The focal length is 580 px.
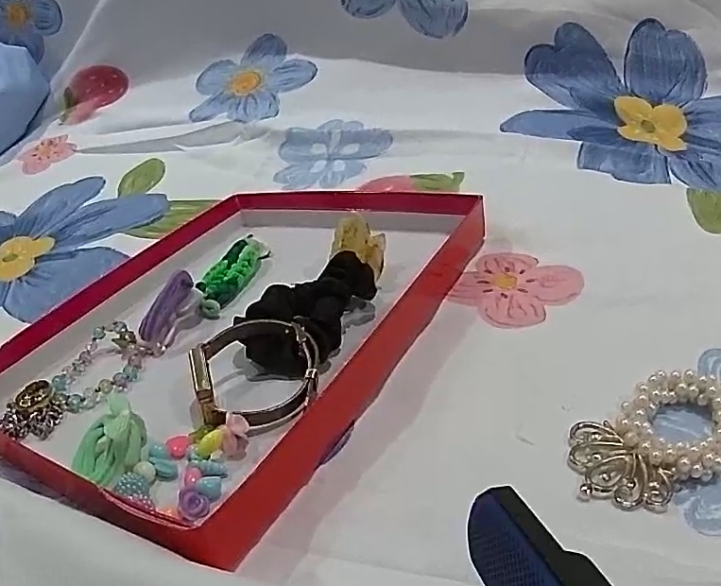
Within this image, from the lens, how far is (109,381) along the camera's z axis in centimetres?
28.9

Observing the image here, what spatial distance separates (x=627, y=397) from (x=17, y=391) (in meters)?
0.324

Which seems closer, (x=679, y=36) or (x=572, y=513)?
(x=572, y=513)

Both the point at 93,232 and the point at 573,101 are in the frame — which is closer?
the point at 93,232

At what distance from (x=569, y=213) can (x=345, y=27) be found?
34.2cm

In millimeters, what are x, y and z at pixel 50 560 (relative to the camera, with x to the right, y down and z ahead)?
(-94, 86, 150)

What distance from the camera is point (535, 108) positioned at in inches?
21.07

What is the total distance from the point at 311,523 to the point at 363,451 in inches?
1.65

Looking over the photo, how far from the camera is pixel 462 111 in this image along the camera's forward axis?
0.548 metres

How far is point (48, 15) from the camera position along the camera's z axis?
0.677 meters

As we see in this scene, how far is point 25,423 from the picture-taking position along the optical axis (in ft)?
0.864

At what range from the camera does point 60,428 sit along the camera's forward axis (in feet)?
0.871

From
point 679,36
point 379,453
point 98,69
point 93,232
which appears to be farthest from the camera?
point 98,69

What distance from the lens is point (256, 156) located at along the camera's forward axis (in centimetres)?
55.7

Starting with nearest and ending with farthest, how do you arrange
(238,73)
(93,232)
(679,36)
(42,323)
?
(42,323) < (93,232) < (679,36) < (238,73)

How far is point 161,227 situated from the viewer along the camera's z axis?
46.3cm

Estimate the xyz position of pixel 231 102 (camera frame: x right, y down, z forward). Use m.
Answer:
(-0.135, -0.212, 0.610)

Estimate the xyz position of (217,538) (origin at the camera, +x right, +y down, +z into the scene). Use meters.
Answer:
(-0.043, 0.078, 0.170)

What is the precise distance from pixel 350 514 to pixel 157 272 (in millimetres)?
264

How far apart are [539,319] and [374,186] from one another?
213 mm

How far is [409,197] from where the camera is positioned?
405 millimetres

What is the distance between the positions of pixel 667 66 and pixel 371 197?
37.4 centimetres

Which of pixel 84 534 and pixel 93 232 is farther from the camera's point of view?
pixel 93 232
